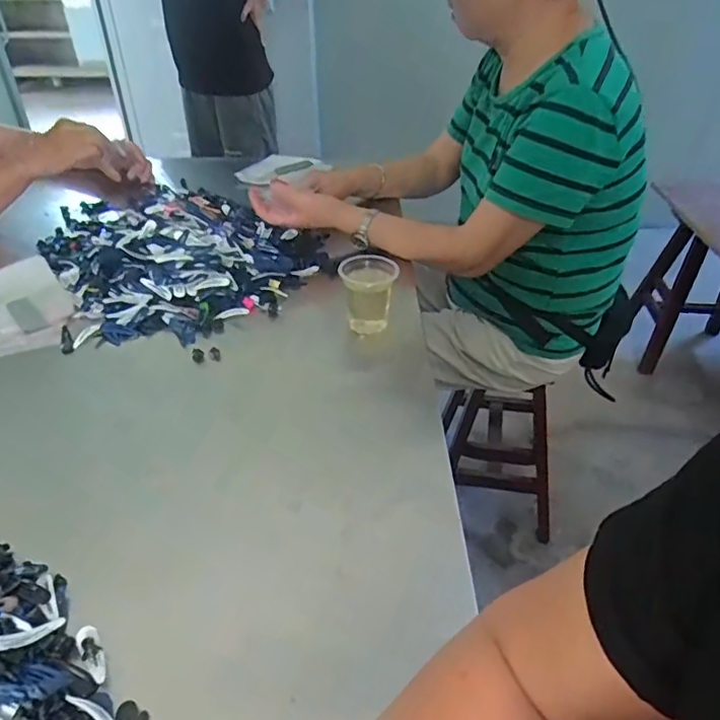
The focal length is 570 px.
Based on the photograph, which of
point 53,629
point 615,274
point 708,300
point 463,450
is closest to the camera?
point 53,629

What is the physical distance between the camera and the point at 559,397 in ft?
6.161

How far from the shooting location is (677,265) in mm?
2337

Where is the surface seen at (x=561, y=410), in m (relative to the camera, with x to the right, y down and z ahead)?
(0.666, 0.166, 1.899)

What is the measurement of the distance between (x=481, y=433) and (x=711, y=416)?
0.718 m

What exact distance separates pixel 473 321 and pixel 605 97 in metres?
0.442

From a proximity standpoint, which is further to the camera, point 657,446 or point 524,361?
point 657,446

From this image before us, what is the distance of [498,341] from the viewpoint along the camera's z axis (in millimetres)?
1017

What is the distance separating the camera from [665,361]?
2231 mm

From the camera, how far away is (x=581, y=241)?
2.925 feet

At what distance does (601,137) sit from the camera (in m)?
0.735

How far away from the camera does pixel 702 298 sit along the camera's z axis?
7.269 ft

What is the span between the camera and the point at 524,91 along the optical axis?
0.784m

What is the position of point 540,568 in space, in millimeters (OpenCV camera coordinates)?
(438, 507, 1399)

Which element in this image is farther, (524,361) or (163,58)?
(163,58)

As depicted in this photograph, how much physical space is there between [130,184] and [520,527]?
1.268 metres

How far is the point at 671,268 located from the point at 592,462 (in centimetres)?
112.6

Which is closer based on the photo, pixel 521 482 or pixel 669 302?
pixel 521 482

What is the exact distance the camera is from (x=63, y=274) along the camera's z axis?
812 millimetres

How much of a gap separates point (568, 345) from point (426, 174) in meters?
0.404

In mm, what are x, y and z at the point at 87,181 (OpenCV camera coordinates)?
(-500, -328, 1054)

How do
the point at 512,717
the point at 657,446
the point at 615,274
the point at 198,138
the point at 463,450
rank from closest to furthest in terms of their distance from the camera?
the point at 512,717
the point at 615,274
the point at 463,450
the point at 657,446
the point at 198,138

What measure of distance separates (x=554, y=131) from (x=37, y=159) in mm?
776
